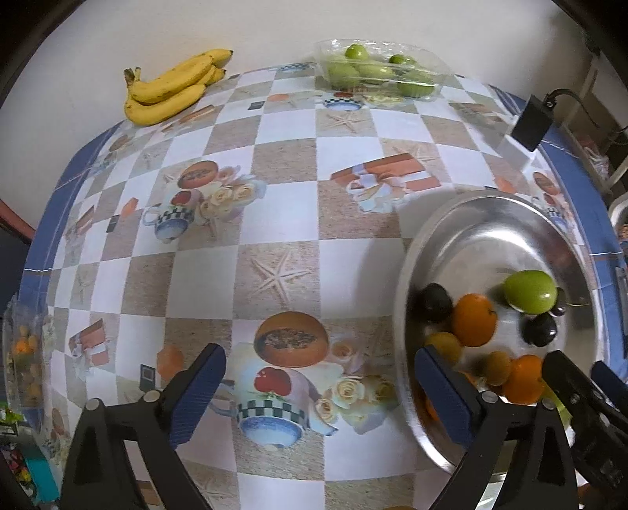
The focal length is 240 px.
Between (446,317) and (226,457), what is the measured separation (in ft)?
0.628

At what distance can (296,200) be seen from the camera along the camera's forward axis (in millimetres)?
201

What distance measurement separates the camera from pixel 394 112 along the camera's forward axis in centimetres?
23.9

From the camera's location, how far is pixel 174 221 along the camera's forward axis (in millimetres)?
207

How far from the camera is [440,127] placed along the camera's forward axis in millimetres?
229

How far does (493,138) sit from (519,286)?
0.232 m

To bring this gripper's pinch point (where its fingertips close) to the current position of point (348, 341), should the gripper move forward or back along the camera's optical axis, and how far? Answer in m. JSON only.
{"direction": "forward", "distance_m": 0.031}

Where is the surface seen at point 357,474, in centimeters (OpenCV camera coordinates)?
(2.8, 14.0, 12.7)

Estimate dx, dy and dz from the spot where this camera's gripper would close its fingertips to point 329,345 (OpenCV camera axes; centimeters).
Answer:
(0.8, 1.3, 3.1)

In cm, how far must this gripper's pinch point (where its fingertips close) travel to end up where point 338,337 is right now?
3.6

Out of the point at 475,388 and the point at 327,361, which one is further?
the point at 327,361

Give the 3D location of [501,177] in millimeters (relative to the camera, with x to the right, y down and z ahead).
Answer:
(210, -114, 201)

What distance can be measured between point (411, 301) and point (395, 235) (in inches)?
2.48

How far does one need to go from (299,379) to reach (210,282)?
103mm

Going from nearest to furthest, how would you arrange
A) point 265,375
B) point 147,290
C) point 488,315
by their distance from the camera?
1. point 488,315
2. point 265,375
3. point 147,290

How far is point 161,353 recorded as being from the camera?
0.539 ft

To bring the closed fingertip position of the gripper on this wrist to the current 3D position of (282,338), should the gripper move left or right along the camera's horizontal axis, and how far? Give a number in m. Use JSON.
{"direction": "left", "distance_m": 0.025}

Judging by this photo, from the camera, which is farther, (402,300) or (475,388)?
(402,300)

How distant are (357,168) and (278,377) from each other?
0.191 metres

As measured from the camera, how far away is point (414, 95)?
0.243m

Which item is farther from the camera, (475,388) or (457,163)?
(457,163)

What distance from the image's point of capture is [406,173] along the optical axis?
0.671 ft

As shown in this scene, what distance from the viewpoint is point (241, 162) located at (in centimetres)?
22.3

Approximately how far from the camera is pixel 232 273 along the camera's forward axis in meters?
0.184

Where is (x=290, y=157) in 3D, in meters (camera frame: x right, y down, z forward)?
(-0.028, -0.117, 0.218)

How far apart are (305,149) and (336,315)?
16.6 cm

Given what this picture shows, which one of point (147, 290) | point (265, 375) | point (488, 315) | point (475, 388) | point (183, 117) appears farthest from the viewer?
point (183, 117)
